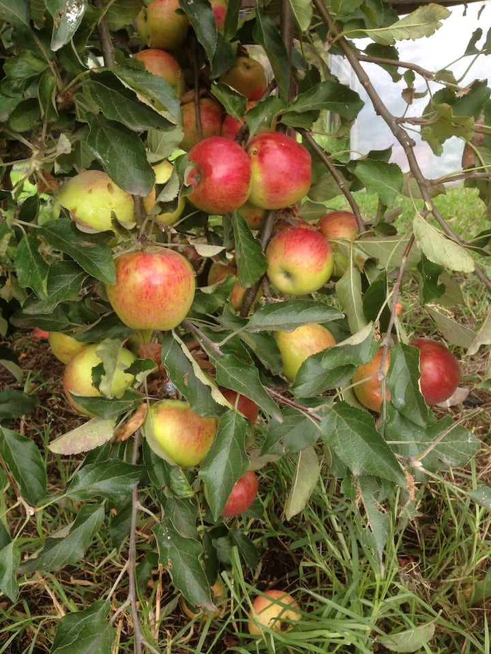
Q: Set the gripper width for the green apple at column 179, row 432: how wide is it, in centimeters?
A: 6.3 cm.
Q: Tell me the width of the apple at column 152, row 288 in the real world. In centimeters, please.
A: 7.2 cm.
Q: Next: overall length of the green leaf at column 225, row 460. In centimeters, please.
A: 8.7 cm.
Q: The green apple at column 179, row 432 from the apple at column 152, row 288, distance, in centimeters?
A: 14.5 cm.
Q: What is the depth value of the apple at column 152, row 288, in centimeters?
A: 66.2 cm.
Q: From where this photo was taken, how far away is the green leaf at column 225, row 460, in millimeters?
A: 659 mm.
